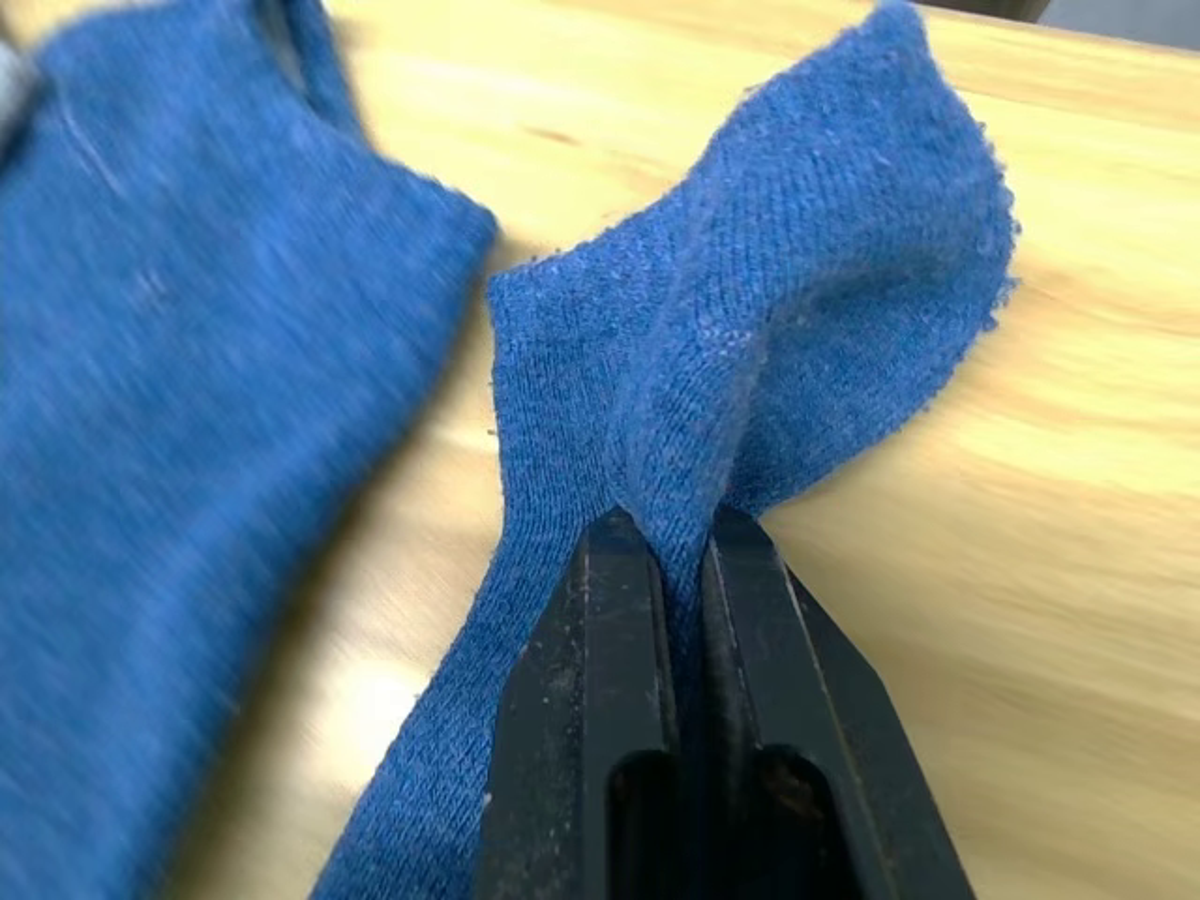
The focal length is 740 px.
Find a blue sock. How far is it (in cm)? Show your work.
Pixel: (752, 329)
Opposite edges: (382, 763), (930, 60)
Size in pixels = √((930 − 382)² + (763 − 60)²) = 891 px
Real size ≈ 11.1 cm
Distance from the camera = focal length × real size ÷ size in pixels = 740 × 11.1 ÷ 891 = 9.2 cm
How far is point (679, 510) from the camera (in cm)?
8.4
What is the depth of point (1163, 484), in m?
0.11
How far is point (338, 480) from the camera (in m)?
0.11
